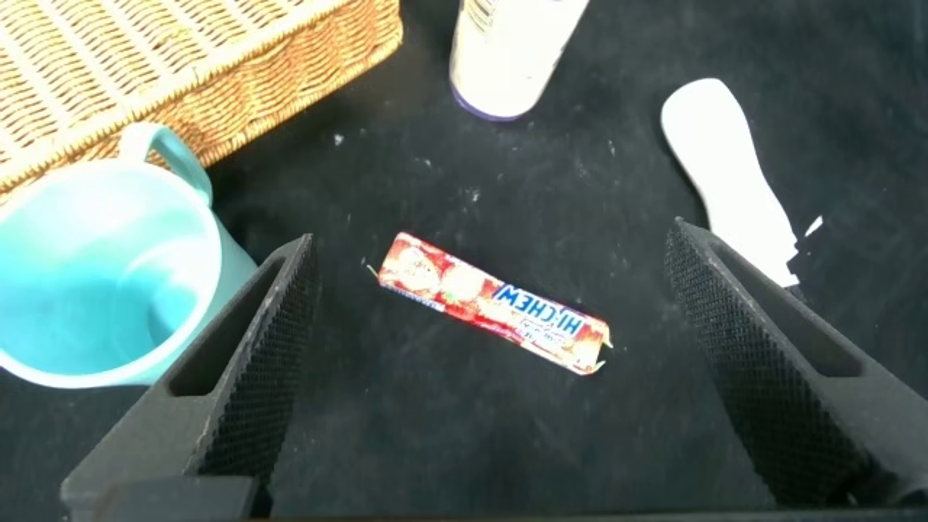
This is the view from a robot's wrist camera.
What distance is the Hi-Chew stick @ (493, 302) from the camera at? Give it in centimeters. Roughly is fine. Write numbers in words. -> twenty-five centimetres
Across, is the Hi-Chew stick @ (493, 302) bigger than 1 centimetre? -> yes
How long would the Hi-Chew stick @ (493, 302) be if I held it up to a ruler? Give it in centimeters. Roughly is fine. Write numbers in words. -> twelve centimetres
